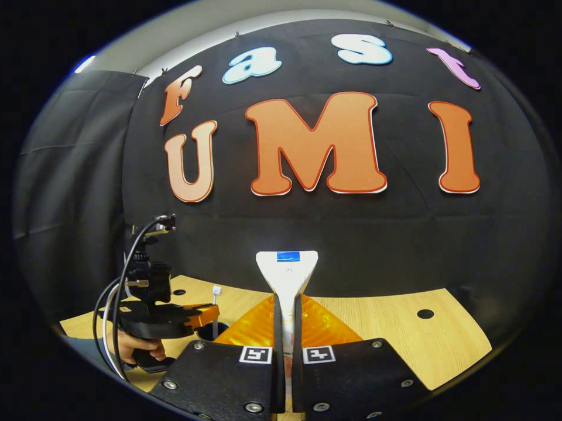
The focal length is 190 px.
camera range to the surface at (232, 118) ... 0.503 m.
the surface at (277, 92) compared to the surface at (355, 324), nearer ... The surface at (355, 324).
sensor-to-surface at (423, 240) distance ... 0.390 m.
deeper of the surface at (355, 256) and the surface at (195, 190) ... The surface at (195, 190).
